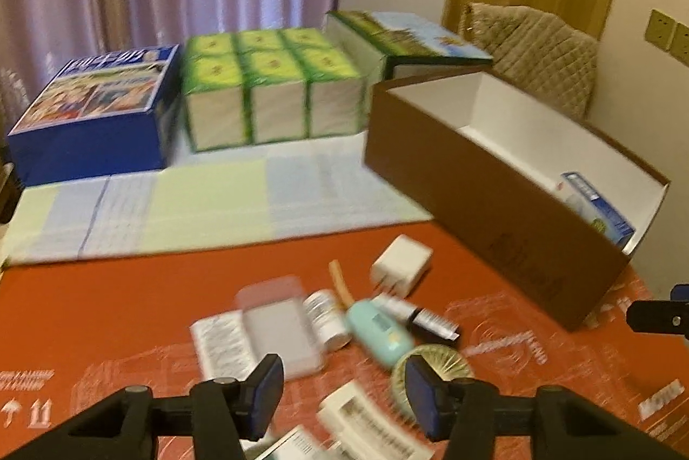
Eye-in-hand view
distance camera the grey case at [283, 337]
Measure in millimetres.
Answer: Close to 336 mm.
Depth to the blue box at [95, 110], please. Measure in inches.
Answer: The blue box at [95, 110] sits about 16.2 in away.
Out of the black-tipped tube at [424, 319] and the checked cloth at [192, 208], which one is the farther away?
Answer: The checked cloth is further away.
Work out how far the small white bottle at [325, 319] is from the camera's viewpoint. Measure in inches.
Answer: Around 13.0 in.
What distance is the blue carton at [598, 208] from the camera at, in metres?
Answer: Roughly 0.411 m from the viewpoint.
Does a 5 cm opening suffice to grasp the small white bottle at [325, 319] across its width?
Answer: Yes.
